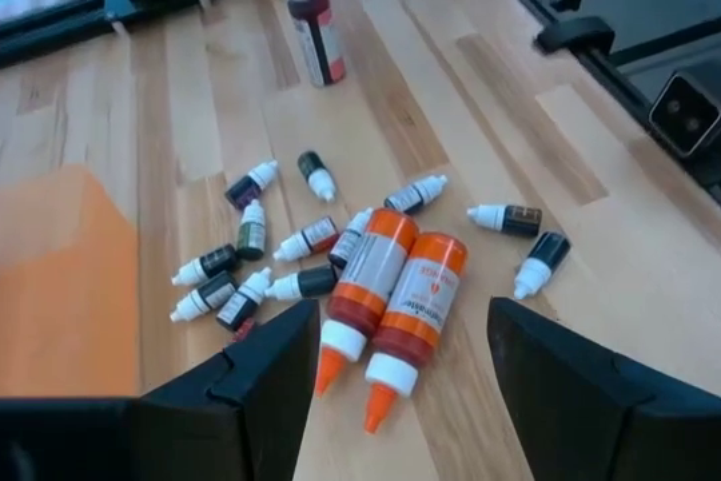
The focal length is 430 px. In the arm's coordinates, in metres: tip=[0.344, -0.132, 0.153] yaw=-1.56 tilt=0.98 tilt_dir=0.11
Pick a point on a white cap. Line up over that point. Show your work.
White cap: at (389, 372)
Where the gripper would land: (430, 445)
Error right in the image ≈ -0.018 m
Error up in the image ≈ 0.032 m
Image right, in the arm's axes = (cos(yaw), sin(yaw)) = (cos(-1.56), sin(-1.56)) = (0.011, -1.000)
Image up, in the arm's axes = (-sin(yaw), cos(yaw)) = (1.000, 0.011)
Move = error right * image right + error up * image up = -0.018 * (0.011, -1.000) + 0.032 * (1.000, 0.011) = (0.032, 0.018) m
Target = tip + move = (0.344, -0.132) + (0.032, 0.018) = (0.376, -0.114) m
Length of the move = sqrt(0.032^2 + 0.018^2) = 0.037 m
Lined up before the move (within 0.02 m)? 0.037 >= 0.02, so no
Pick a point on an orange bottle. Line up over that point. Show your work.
Orange bottle: at (425, 291)
Where the gripper would land: (430, 445)
Error right in the image ≈ 0.005 m
Error up in the image ≈ 0.075 m
Image right, in the arm's axes = (cos(yaw), sin(yaw)) = (cos(-1.56), sin(-1.56)) = (0.011, -1.000)
Image up, in the arm's axes = (-sin(yaw), cos(yaw)) = (1.000, 0.011)
Move = error right * image right + error up * image up = 0.005 * (0.011, -1.000) + 0.075 * (1.000, 0.011) = (0.075, -0.004) m
Target = tip + move = (0.344, -0.132) + (0.075, -0.004) = (0.419, -0.136) m
Length of the move = sqrt(0.075^2 + (-0.004)^2) = 0.075 m
Lined up before the move (within 0.02 m)? 0.075 >= 0.02, so no
